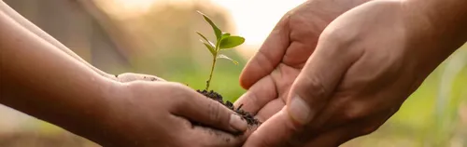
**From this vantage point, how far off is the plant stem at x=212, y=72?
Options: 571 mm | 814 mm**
814 mm

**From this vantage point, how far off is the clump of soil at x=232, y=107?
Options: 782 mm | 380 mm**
782 mm

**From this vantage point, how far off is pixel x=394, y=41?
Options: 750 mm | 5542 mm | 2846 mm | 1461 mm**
750 mm

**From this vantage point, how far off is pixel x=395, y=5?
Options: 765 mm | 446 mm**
765 mm

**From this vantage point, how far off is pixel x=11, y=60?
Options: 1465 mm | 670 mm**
670 mm

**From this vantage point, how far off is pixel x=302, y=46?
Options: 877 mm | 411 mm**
877 mm

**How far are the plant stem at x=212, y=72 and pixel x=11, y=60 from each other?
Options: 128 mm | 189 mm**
189 mm

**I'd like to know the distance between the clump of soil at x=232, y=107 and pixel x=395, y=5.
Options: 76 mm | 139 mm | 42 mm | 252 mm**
139 mm

